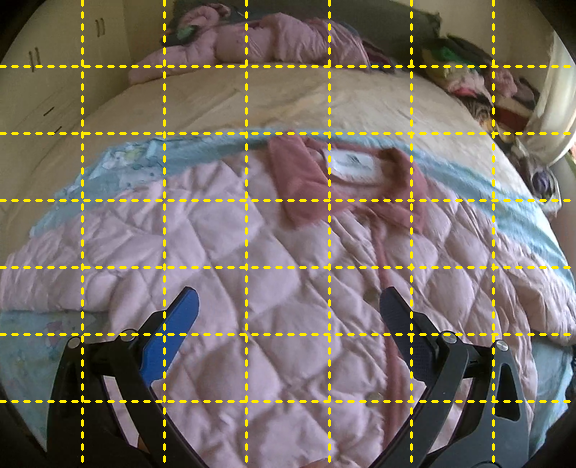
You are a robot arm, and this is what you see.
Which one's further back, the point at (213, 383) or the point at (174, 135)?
point at (174, 135)
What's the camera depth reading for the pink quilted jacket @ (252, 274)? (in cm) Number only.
20.7
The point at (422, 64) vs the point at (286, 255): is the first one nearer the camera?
No.
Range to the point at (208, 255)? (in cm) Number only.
21.6
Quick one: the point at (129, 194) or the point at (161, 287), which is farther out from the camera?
point at (129, 194)
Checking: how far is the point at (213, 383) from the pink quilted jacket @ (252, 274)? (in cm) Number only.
10.9
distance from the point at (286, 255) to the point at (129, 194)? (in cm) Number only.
23.2
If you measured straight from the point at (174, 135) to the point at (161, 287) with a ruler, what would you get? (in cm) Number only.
37.4
